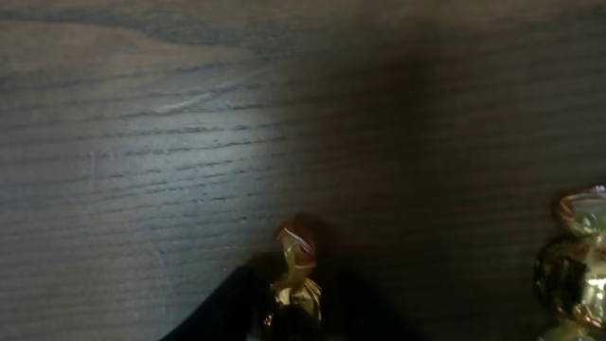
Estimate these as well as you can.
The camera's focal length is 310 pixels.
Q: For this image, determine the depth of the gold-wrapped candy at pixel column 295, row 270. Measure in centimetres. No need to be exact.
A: around 8 centimetres
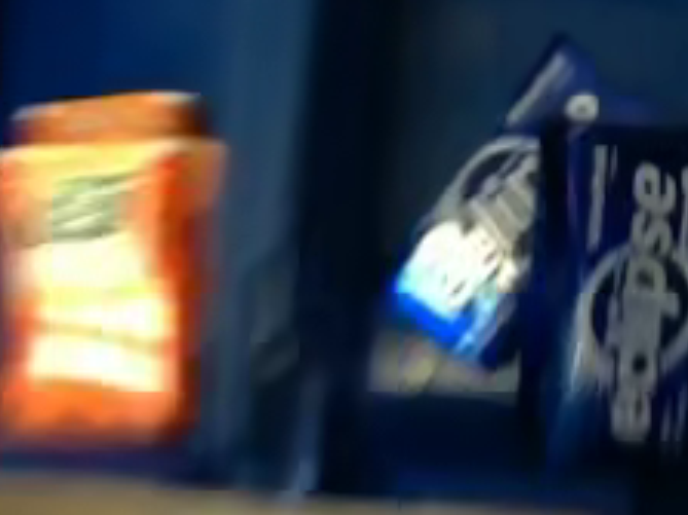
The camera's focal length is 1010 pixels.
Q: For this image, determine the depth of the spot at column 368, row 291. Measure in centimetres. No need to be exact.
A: around 25 centimetres
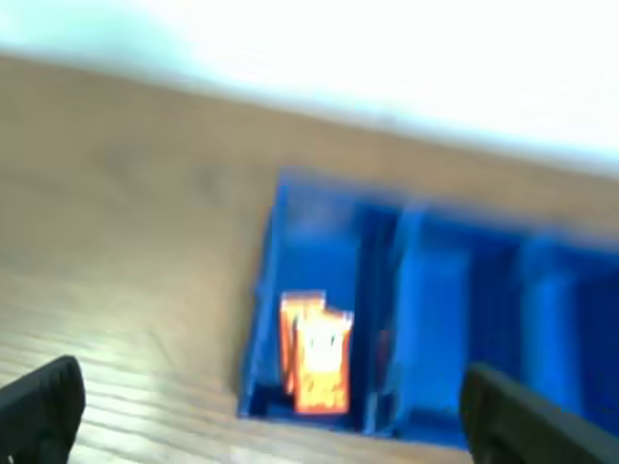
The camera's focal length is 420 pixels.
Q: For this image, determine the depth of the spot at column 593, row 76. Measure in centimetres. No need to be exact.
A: around 34 centimetres
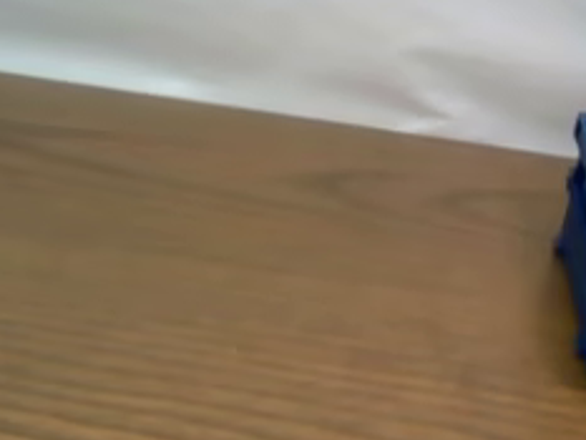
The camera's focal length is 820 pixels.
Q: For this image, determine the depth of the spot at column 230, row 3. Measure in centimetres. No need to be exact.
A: around 59 centimetres
